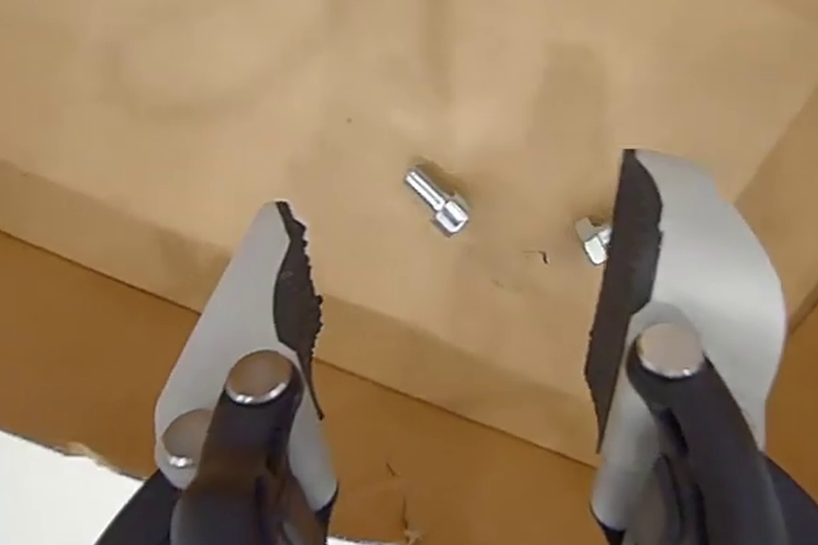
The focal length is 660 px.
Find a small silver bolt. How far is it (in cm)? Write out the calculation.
Location: (447, 208)
Endpoints: (414, 165), (461, 228)
Apparent size = sqrt((461 - 414)^2 + (228 - 165)^2) = 79 px
Real size: about 2.3 cm
Distance from the camera = focal length * real size / apparent size = 660 * 2.3 / 79 = 19.2 cm
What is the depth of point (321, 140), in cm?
18.7
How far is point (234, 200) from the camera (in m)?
0.195
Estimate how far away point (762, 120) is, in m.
0.182
